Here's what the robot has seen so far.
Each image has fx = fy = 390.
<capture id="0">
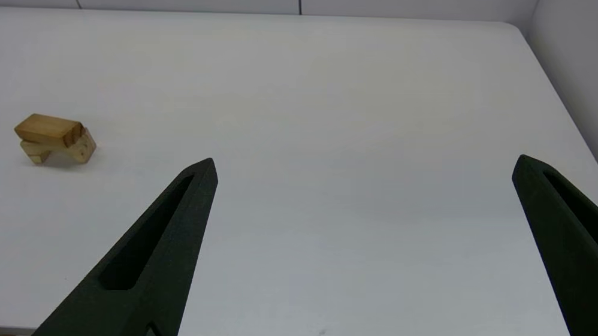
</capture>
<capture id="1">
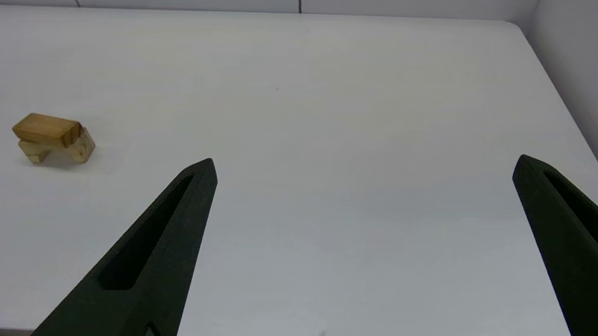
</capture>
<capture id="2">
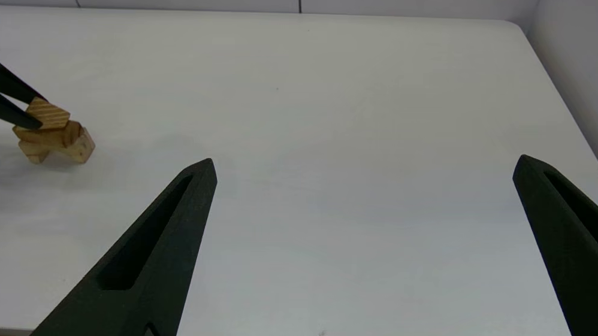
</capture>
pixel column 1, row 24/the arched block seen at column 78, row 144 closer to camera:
the arched block seen at column 78, row 144
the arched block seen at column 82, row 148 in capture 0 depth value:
43.4cm
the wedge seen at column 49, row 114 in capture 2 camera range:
41.1cm
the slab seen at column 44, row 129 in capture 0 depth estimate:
42.0cm
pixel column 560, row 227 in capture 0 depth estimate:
9.3cm
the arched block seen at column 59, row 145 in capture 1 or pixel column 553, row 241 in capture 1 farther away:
the arched block seen at column 59, row 145 in capture 1
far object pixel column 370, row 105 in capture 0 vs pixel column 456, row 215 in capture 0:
pixel column 370, row 105 in capture 0
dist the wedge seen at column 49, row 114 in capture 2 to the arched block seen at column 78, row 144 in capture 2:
3.8cm
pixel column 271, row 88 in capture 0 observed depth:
53.8cm
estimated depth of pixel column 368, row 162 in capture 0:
42.2cm
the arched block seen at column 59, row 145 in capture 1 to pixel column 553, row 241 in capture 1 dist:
45.2cm
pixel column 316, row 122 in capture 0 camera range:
47.8cm
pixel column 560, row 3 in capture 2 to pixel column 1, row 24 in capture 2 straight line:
90.9cm
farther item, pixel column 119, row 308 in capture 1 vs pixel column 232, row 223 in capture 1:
pixel column 232, row 223 in capture 1
